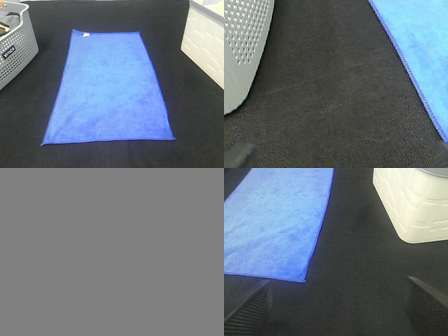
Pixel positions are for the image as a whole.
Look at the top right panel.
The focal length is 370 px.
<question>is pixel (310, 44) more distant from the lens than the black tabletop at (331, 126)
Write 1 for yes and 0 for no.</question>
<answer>1</answer>
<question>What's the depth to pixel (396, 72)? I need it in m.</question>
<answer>0.463</answer>
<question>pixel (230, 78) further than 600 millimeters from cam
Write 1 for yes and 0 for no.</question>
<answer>0</answer>
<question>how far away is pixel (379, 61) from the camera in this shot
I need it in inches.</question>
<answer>18.9</answer>
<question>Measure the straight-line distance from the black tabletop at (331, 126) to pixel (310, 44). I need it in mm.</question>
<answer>143</answer>
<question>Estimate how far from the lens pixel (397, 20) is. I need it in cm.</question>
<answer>52.5</answer>
